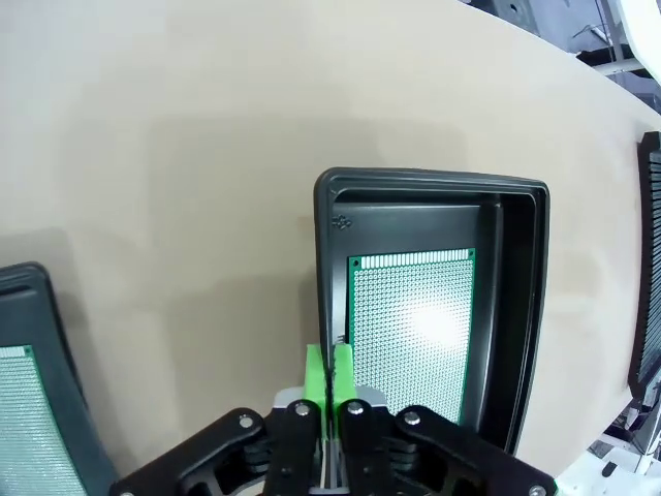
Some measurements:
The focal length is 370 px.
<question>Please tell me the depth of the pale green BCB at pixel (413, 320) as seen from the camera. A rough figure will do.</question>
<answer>173 mm</answer>
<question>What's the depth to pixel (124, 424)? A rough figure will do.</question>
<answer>178 mm</answer>
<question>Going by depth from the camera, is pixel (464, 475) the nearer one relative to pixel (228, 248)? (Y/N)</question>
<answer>Y</answer>
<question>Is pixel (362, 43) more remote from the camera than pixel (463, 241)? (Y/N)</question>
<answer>Y</answer>
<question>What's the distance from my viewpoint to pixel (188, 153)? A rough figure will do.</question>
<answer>185 mm</answer>
